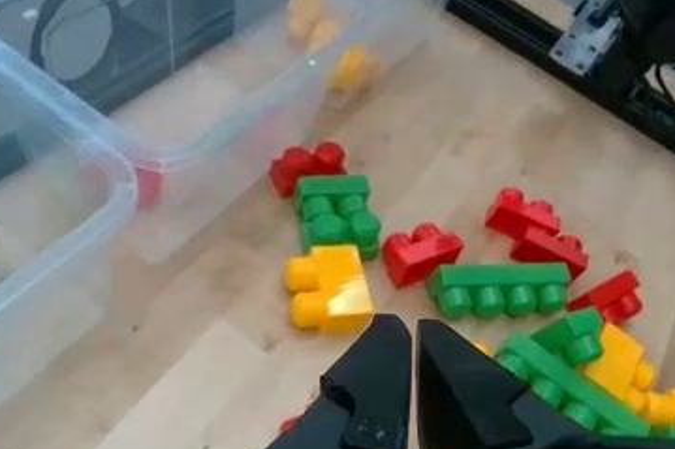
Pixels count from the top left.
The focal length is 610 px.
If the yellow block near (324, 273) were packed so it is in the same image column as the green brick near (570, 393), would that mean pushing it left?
No.

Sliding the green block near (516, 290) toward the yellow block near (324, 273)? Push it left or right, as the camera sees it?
Left.

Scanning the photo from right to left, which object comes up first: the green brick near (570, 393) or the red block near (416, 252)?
The green brick.

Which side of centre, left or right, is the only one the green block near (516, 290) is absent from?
Left.

